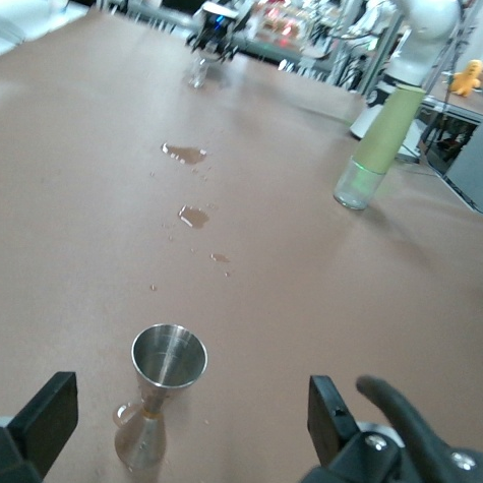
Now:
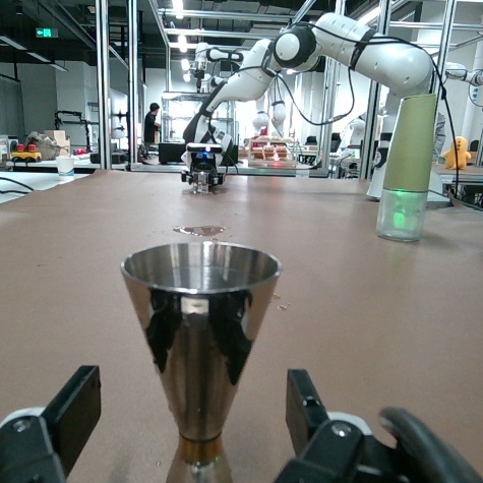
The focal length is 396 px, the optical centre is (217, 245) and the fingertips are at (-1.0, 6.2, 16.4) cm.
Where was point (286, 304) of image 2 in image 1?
[231, 270]
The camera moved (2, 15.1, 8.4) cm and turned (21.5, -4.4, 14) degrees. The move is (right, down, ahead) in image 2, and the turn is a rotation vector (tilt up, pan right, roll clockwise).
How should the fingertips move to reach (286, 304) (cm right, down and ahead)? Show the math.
In image 1: (231, 270)
Lens distortion: small
Without the rotation = (231, 270) rotated by (-21.5, 4.4, -14) degrees = (290, 421)
Parallax in y = 421 - 304 = 117 px
Pixels from centre = 421 - 245 = 176 px
Depth = (focal length × move down - pixels from centre × move ahead) / parallax = (396 × 15.1 - 176 × 8.4) / 117 = (5979.6 - 1478.4) / 117 = 4501.2 / 117 = 38.5 cm
Right of the camera = (x - centre x) × depth / focal length = (286 - 217) × 38.5 / 396 = 6.7 cm
Down from the camera = (y - centre y) × depth / focal length = (304 - 245) × 38.5 / 396 = 5.7 cm
Offset = (right, down, depth) - fingertips = (6.7, 5.7, 38.5) - (-1.0, 6.2, 16.4) = (7.7, -0.5, 22.1) cm
If I closed now, would that point be between the fingertips? no
